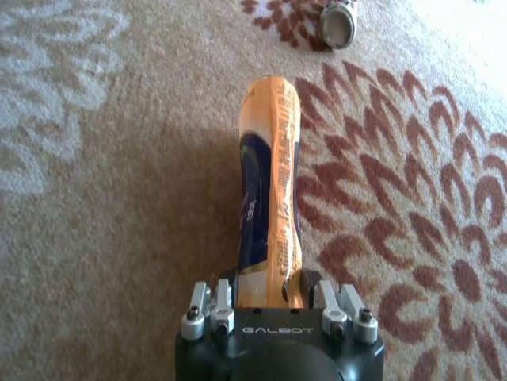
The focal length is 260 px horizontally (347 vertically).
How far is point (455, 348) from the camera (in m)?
0.267
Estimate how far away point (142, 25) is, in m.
0.328
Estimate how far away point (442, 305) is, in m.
0.283
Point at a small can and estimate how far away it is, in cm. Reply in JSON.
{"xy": [338, 16], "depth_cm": 38.3}
